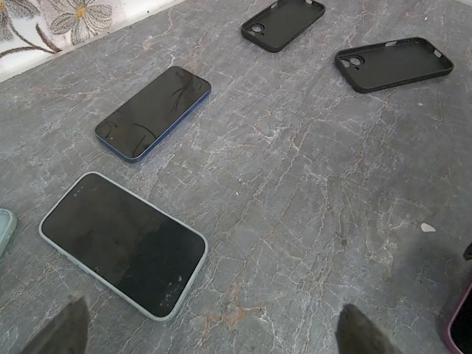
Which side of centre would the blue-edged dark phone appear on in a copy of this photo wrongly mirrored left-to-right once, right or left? right
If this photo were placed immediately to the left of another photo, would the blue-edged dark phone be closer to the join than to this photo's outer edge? no
